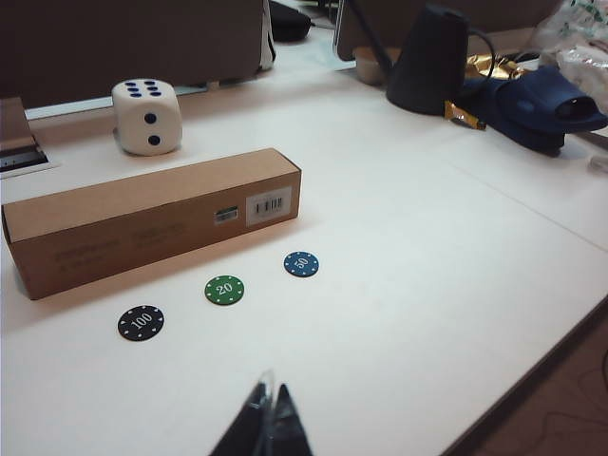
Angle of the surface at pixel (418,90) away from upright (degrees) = 7
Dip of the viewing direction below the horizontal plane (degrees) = 38
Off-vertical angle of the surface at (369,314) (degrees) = 90
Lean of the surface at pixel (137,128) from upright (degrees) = 0
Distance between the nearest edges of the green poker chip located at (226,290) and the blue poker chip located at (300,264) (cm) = 5.1
